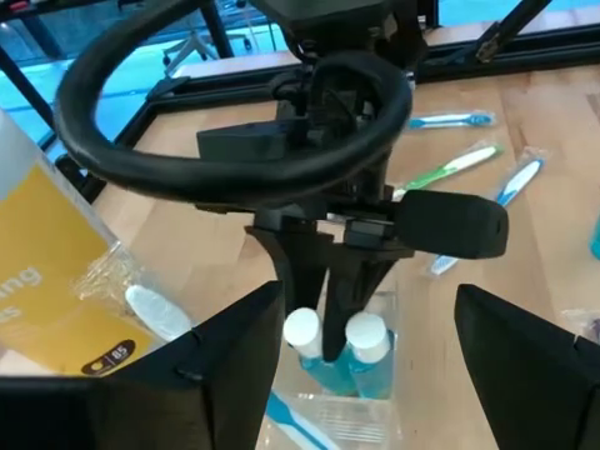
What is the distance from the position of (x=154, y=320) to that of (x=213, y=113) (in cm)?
53.0

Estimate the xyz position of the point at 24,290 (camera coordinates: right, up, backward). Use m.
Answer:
(-0.171, -0.041, -0.263)

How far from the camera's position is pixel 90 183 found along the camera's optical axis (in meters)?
0.563

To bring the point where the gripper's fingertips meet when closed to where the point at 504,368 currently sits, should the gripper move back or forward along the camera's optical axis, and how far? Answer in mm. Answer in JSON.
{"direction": "back", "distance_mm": 30}

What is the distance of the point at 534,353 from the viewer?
68 mm

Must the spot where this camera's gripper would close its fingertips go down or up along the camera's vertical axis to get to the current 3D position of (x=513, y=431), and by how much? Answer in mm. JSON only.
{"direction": "down", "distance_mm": 20}

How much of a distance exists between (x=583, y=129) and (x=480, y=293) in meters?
0.437

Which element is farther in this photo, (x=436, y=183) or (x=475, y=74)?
(x=475, y=74)

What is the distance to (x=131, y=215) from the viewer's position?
20.39 inches

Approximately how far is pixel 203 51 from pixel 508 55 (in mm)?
2820

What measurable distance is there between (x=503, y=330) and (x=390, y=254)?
13.3 cm

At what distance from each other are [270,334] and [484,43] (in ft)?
1.803

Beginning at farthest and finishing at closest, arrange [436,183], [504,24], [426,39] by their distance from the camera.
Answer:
[426,39] → [504,24] → [436,183]

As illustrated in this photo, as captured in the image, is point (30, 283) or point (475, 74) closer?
point (30, 283)

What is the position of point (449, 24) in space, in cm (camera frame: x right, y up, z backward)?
(24.3, 32.6, -64.0)

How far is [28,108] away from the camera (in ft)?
10.452

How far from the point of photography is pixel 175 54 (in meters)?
3.107

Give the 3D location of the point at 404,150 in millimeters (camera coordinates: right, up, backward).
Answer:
(123, 87, -469)

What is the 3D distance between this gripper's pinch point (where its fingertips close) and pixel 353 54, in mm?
113

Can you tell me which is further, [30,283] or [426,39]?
[426,39]

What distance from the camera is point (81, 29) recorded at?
137.93 inches

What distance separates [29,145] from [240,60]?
0.546 m

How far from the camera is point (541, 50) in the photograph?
0.513 meters

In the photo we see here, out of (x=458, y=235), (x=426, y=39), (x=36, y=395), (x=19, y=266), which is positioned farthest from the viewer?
(x=426, y=39)

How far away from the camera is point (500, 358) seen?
0.260 ft

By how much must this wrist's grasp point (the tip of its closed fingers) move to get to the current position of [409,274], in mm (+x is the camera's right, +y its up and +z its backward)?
(78, -23, -243)

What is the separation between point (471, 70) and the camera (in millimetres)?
532
